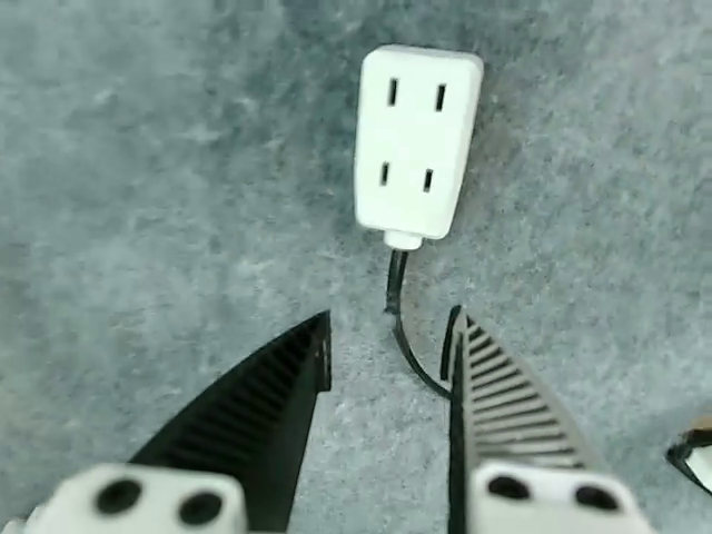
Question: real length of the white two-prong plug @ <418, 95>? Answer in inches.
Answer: 2.2

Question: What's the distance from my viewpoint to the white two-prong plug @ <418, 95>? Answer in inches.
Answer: 5.0

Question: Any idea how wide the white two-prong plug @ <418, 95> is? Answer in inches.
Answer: 1.2

